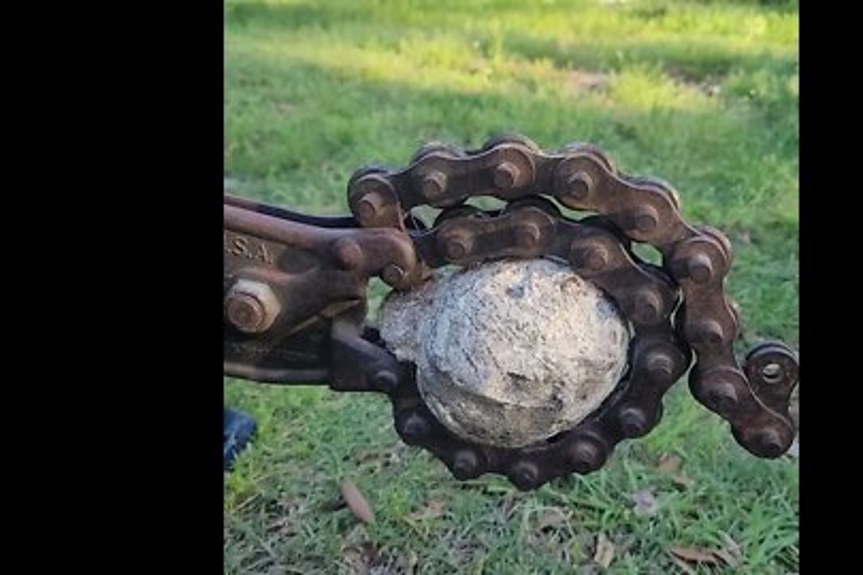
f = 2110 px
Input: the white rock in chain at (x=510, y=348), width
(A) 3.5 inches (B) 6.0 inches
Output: A
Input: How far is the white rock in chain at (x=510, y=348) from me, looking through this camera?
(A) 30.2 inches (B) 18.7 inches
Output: A
